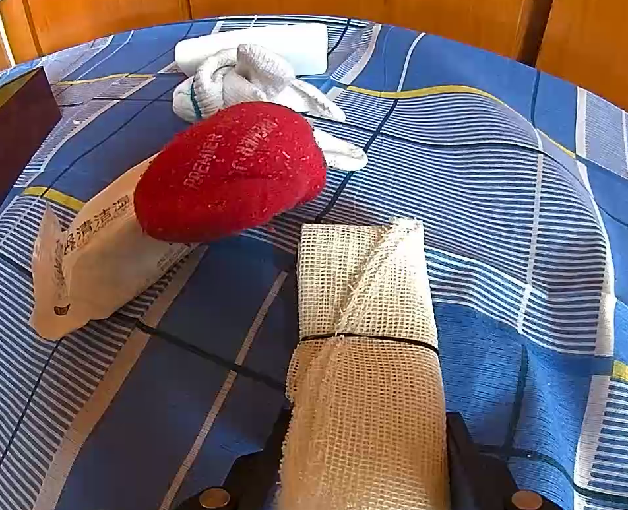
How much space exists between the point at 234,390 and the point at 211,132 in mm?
88

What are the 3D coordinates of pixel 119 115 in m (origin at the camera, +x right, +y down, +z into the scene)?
(-0.145, -0.106, 0.264)

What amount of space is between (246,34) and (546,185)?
191 millimetres

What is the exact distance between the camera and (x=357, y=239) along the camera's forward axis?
0.426ft

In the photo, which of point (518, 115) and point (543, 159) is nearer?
point (543, 159)

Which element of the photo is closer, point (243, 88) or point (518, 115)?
point (243, 88)

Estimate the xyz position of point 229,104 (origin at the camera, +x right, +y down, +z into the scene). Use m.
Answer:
(-0.044, -0.078, 0.197)

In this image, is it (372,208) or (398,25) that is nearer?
(372,208)

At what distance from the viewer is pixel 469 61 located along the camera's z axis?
257 mm

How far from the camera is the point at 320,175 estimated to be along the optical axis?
158 mm

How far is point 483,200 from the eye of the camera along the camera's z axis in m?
0.181

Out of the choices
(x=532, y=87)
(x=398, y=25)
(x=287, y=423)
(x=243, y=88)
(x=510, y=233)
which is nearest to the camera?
(x=287, y=423)

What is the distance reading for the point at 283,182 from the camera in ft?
0.433

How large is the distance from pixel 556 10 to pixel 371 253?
31.7 centimetres

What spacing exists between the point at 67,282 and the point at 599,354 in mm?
203

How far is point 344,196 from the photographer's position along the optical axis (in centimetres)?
18.6

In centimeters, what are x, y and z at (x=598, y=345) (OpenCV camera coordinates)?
(10.5, 3.1, 12.1)

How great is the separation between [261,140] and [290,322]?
64mm

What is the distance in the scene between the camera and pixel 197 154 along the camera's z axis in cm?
13.3

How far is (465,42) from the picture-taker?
32.8 cm

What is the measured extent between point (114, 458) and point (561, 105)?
326mm

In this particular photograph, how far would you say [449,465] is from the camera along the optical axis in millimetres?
86

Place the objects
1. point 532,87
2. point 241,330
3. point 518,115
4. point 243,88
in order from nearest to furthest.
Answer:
1. point 241,330
2. point 243,88
3. point 518,115
4. point 532,87
